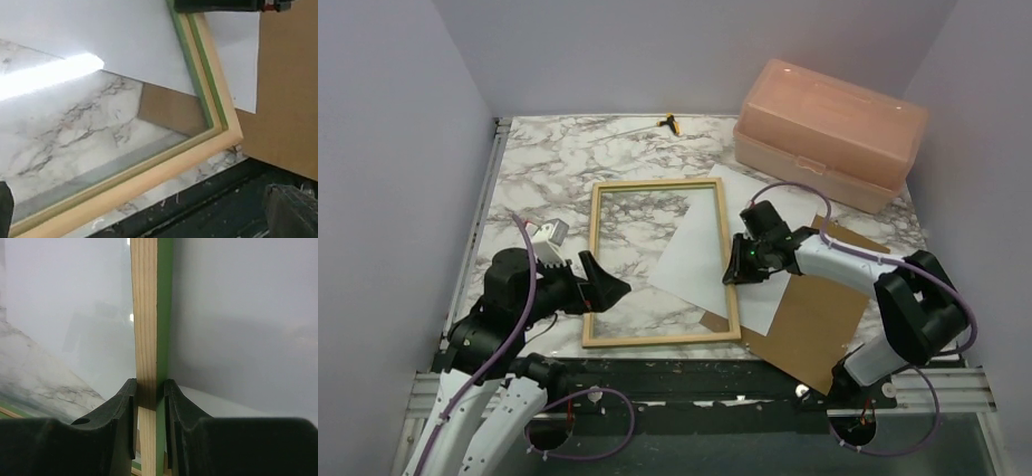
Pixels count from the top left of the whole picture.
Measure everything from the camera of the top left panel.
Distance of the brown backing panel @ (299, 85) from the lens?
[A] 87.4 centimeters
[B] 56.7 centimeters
[B] 56.7 centimeters
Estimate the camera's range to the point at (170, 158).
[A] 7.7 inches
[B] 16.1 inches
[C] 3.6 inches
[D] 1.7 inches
[B] 16.1 inches
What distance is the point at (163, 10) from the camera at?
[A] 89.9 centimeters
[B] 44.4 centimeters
[B] 44.4 centimeters
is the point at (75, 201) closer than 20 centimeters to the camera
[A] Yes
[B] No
[B] No
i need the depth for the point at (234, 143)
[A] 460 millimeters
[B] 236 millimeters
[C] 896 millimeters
[A] 460 millimeters
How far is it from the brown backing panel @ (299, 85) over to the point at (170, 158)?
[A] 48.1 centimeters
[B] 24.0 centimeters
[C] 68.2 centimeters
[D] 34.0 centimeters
[B] 24.0 centimeters
